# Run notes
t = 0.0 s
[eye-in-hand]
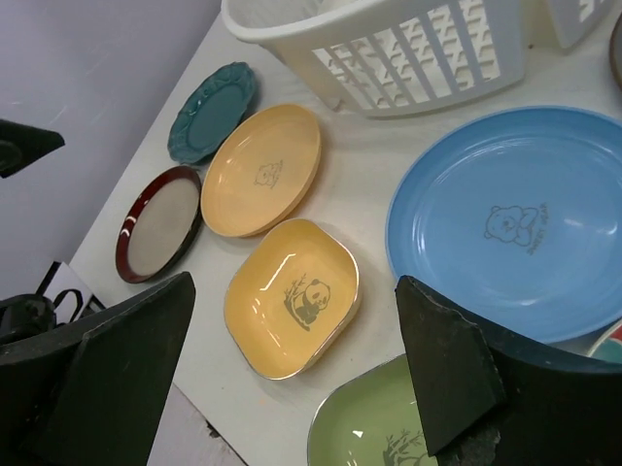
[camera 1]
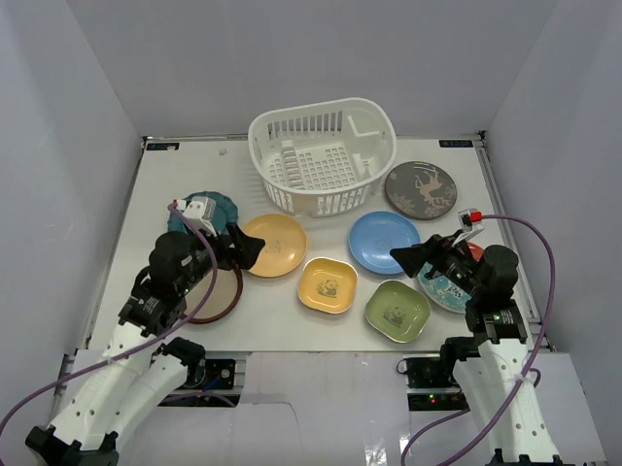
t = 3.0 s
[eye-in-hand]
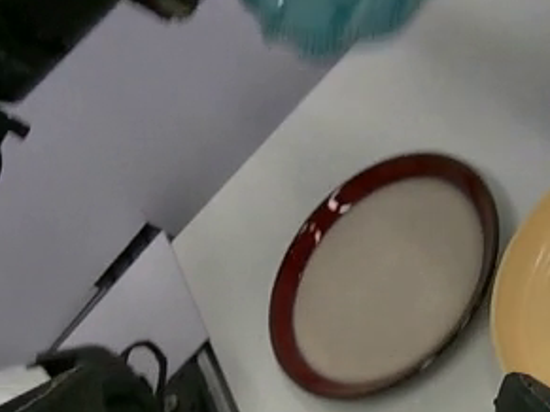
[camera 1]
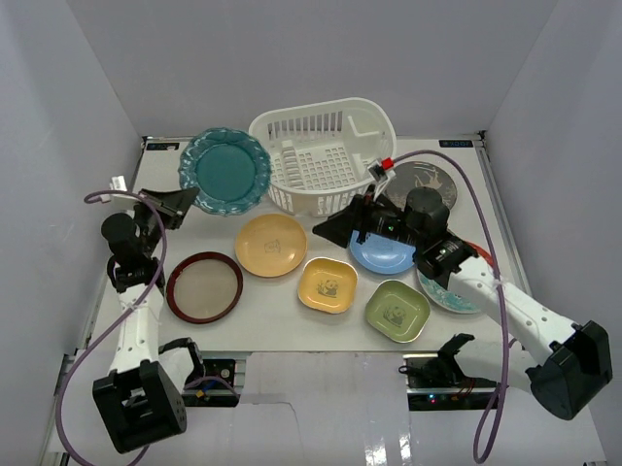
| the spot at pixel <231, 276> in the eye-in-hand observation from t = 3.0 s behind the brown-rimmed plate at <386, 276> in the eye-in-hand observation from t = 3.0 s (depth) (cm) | 15.1 |
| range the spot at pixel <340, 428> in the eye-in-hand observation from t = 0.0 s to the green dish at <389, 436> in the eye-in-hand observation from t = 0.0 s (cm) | 3.9 |
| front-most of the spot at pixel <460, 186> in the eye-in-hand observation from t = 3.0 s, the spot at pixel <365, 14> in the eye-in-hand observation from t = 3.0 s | spot at pixel <365, 14> in the eye-in-hand observation from t = 3.0 s |
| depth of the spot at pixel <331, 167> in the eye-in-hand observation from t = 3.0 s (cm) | 67.8 |
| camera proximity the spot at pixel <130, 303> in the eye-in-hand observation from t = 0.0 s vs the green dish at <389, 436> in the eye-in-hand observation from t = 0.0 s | spot at pixel <130, 303> in the eye-in-hand observation from t = 0.0 s |
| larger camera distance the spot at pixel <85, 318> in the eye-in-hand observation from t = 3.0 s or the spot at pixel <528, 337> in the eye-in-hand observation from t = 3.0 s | spot at pixel <85, 318> in the eye-in-hand observation from t = 3.0 s |
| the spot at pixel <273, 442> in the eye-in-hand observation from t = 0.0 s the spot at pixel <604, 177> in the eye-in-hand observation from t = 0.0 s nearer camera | spot at pixel <604, 177> in the eye-in-hand observation from t = 0.0 s |
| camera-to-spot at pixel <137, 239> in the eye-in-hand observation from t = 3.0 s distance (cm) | 84.5 |
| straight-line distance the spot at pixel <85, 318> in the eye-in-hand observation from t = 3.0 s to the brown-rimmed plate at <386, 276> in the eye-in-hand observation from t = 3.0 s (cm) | 43.5 |
